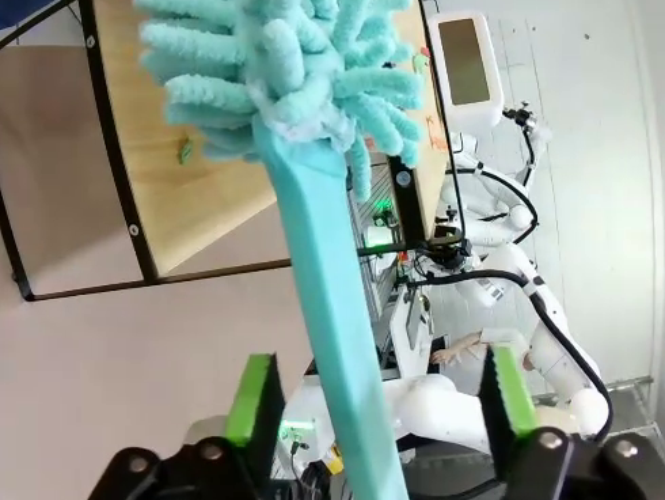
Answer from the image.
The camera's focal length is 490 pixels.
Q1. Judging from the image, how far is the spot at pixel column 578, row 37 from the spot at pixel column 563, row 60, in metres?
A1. ~0.216 m

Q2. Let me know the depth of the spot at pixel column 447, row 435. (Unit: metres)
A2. ~0.923 m

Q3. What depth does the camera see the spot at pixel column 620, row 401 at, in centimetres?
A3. ~381.5 cm

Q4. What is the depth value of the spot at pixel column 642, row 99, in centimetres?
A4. ~303.9 cm

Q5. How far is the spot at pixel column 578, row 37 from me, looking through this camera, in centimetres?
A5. ~304.3 cm

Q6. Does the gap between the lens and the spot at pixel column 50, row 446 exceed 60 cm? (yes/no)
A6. No

